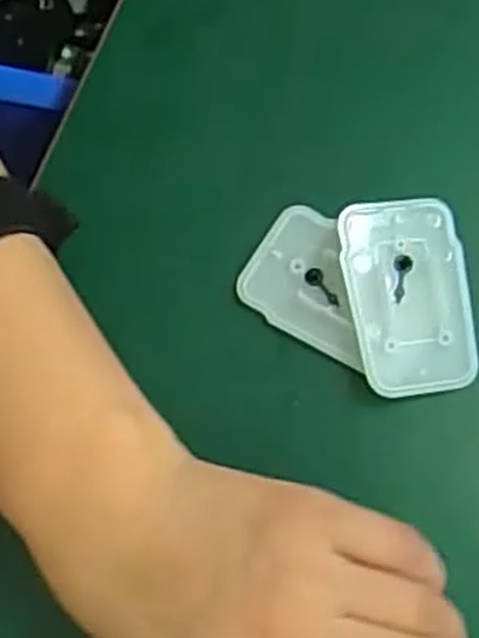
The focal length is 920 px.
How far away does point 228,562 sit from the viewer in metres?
0.24

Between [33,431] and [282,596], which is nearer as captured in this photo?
[282,596]

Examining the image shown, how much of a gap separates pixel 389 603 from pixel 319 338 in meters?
0.11

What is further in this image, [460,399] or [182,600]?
[460,399]

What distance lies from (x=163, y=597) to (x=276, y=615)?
0.03 metres

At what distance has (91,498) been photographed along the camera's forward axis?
0.857ft

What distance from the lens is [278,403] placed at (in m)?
0.32

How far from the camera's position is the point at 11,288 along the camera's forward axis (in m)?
0.28

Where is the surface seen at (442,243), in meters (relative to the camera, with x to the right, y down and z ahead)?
(0.072, -0.027, 0.330)

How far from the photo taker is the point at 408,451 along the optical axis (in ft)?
1.04

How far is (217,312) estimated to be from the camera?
0.33 metres

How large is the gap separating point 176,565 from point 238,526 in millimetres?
20

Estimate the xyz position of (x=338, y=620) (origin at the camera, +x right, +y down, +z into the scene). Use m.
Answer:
(0.027, 0.082, 0.243)

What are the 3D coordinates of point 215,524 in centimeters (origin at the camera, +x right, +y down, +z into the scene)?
(-0.7, 5.7, 25.2)

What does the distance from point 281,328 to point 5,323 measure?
0.332ft

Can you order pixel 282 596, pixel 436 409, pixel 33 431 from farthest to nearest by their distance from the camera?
1. pixel 436 409
2. pixel 33 431
3. pixel 282 596

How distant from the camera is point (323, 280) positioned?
33.4cm

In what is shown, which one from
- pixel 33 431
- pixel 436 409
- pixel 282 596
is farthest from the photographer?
pixel 436 409

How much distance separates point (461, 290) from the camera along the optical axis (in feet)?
1.08

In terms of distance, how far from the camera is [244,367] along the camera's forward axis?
1.070 feet

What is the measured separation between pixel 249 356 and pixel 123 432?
0.07m

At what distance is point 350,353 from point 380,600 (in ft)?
0.33

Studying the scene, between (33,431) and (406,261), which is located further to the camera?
(406,261)
